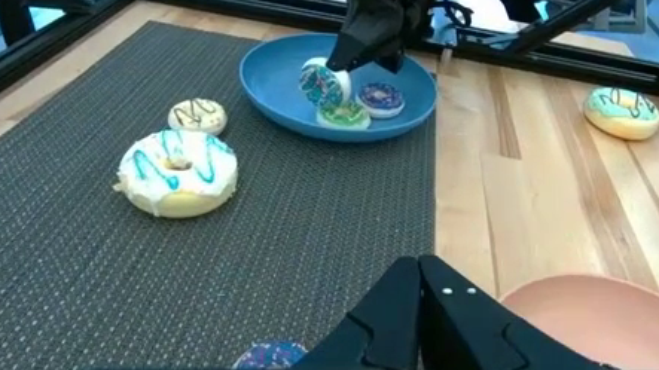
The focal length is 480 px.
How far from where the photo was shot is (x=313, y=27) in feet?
2.209

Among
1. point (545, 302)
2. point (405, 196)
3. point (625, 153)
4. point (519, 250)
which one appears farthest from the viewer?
point (625, 153)

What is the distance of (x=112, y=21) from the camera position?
61.6 cm

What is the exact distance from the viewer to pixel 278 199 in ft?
1.275

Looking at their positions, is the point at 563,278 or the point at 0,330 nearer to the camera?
the point at 0,330

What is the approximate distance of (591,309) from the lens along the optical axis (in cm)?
31.1

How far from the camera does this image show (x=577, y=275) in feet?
1.039

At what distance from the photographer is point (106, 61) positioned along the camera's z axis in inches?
21.04

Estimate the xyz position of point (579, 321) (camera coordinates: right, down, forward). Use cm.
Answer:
(16.8, 9.2, 30.6)

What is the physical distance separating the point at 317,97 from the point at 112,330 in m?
0.264

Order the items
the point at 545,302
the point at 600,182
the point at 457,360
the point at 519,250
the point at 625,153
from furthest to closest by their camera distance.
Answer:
1. the point at 625,153
2. the point at 600,182
3. the point at 519,250
4. the point at 545,302
5. the point at 457,360

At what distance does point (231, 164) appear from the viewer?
37.7 cm

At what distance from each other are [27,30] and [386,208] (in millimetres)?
462

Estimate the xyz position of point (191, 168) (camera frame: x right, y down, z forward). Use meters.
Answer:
(-0.100, -0.012, 0.364)

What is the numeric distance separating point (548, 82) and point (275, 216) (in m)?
0.450

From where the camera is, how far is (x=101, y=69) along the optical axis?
0.522 metres

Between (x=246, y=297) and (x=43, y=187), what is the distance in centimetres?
18.3

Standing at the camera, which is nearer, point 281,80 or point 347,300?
point 347,300

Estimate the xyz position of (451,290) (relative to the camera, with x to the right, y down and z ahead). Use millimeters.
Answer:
(22, 19, 84)

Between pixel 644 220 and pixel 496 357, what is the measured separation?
0.446 metres

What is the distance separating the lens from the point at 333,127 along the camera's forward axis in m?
0.439

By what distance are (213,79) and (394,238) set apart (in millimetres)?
283

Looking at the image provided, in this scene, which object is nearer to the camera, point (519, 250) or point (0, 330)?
point (0, 330)
